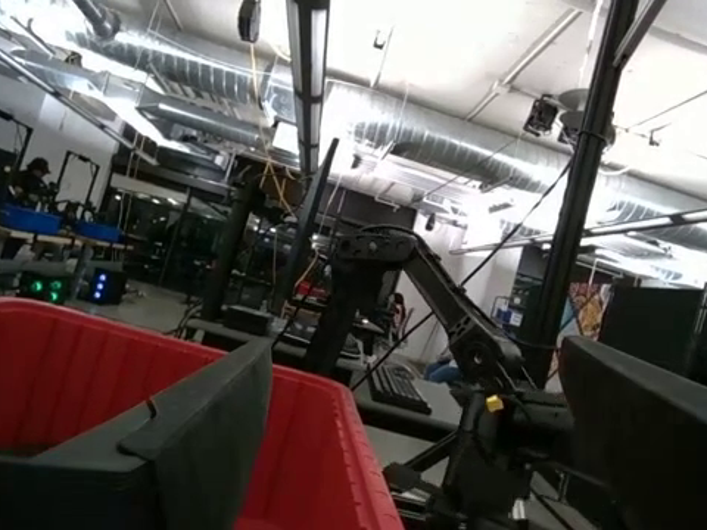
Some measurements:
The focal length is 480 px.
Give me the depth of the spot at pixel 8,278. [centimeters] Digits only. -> 403.6
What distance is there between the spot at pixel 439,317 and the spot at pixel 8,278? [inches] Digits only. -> 179.4
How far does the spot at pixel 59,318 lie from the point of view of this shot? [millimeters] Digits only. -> 607
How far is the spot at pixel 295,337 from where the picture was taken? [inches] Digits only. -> 49.8
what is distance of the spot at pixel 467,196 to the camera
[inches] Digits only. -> 216.5
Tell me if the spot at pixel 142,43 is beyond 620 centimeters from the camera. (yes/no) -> No.
